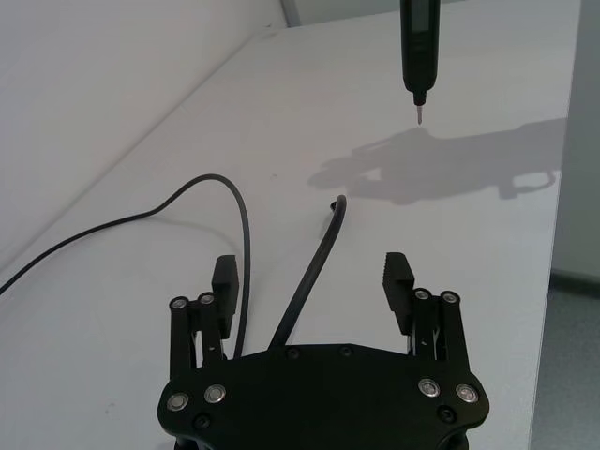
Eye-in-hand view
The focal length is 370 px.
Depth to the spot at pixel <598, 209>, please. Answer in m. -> 0.791m.
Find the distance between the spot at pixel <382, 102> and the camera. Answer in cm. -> 43.8cm.
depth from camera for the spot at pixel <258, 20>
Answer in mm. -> 782mm.
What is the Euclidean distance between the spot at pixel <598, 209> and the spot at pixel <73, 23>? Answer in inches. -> 39.4in.
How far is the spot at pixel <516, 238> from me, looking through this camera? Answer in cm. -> 25.5cm.
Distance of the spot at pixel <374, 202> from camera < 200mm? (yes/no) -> No.
